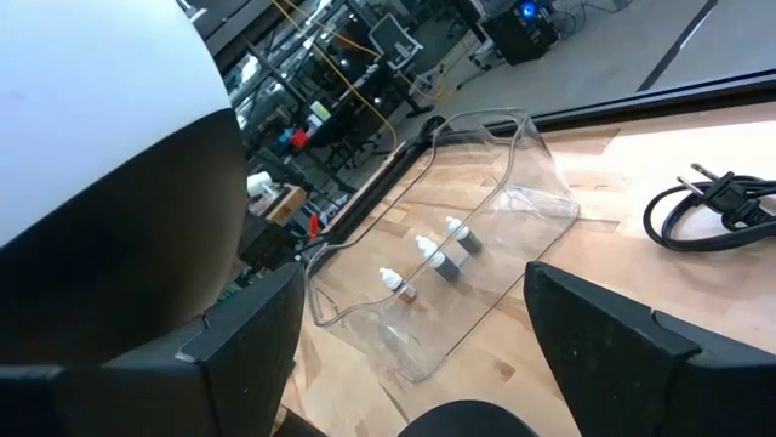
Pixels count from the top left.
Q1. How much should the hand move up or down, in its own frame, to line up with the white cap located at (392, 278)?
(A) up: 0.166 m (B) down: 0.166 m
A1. (B) down: 0.166 m

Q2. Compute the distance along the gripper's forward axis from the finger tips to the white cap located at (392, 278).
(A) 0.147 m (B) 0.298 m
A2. (B) 0.298 m

